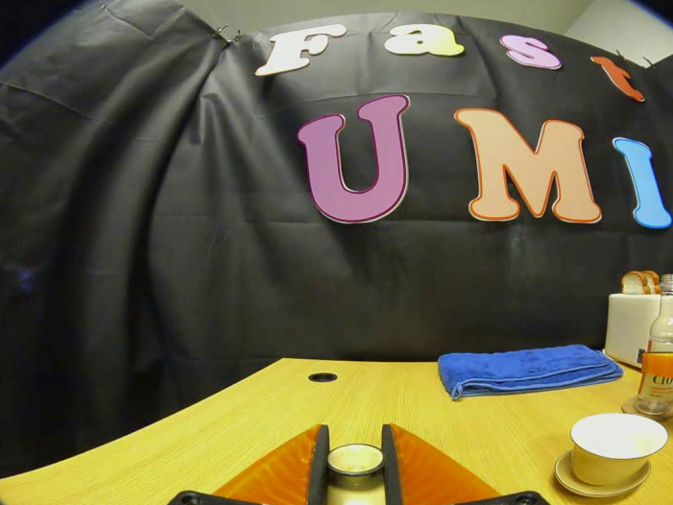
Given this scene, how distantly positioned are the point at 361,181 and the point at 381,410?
513mm

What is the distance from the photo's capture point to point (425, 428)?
0.29 meters

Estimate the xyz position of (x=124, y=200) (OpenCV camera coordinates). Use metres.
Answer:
(-0.453, -0.145, 0.539)

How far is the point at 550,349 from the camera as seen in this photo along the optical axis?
49.7cm

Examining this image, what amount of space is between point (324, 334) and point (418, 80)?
2.531 feet

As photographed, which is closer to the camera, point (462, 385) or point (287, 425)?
point (287, 425)

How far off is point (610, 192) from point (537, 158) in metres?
0.21

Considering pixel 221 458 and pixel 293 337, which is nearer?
pixel 221 458

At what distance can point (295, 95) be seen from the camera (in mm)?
759

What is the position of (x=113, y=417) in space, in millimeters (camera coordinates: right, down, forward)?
(-444, 332, 393)

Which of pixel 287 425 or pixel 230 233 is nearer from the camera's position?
pixel 287 425

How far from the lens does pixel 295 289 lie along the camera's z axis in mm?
698

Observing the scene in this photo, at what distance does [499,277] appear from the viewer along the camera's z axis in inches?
22.81

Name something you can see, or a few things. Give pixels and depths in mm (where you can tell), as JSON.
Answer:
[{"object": "bottle", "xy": [667, 327]}, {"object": "wooden table", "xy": [224, 423], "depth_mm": 295}, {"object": "white teacup", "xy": [615, 444]}]

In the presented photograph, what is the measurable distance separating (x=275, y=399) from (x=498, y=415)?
12.56 inches

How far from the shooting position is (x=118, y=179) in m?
0.53

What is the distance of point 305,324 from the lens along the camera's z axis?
69.2cm

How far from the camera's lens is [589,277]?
1.662 feet
